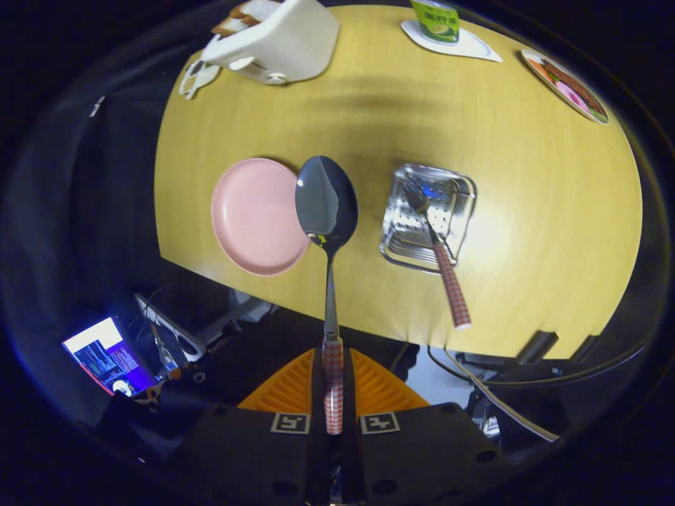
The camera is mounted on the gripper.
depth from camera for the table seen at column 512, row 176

20.9cm

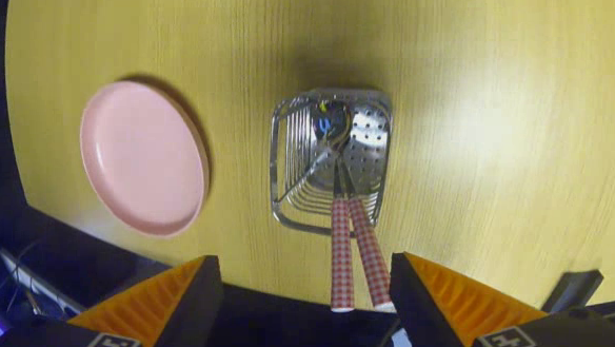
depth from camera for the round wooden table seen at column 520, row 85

24.3cm

